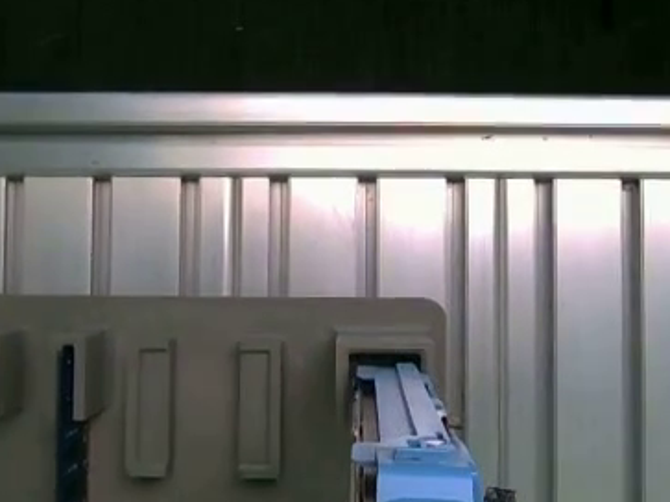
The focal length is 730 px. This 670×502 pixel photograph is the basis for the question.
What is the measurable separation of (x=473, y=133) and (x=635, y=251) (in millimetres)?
91

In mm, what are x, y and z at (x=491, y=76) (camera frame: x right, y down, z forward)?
(245, -273, 1128)

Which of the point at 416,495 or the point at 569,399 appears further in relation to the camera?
the point at 569,399

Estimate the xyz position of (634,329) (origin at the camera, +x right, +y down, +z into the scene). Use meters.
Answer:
(0.135, 0.035, 0.325)

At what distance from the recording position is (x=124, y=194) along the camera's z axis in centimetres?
33.0

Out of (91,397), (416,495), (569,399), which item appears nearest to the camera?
(416,495)

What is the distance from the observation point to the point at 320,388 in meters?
0.318

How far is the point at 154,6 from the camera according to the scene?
1142 mm

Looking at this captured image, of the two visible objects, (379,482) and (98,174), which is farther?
(98,174)

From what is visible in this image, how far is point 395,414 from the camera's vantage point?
20.8 cm

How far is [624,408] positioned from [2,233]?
289 millimetres

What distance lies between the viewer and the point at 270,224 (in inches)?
12.96

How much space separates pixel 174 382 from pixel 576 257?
18.6cm

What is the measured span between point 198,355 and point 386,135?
0.127 metres

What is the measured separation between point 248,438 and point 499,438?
11.1 centimetres

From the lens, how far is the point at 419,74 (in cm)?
113.1

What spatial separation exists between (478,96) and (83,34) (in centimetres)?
97.5

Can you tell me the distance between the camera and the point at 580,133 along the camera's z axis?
1.068 feet

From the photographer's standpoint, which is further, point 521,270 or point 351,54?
point 351,54

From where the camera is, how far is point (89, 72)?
114.5 centimetres

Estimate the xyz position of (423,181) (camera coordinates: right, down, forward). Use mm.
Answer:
(40, -31, 327)

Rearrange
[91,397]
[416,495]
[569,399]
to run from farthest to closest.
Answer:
[569,399], [91,397], [416,495]

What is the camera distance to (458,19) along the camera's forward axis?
3.707 feet
